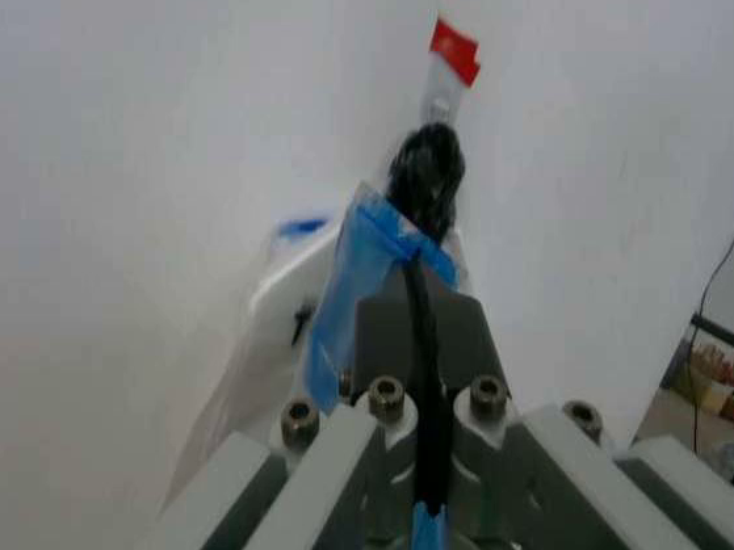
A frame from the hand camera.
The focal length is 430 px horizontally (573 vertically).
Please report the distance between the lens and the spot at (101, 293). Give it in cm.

40.4cm

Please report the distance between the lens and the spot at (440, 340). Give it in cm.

10.3cm

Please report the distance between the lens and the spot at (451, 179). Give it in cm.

43.2cm

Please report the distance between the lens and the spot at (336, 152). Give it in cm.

43.0cm

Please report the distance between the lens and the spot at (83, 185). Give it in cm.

37.6cm

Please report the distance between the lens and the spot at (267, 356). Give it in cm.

39.2cm

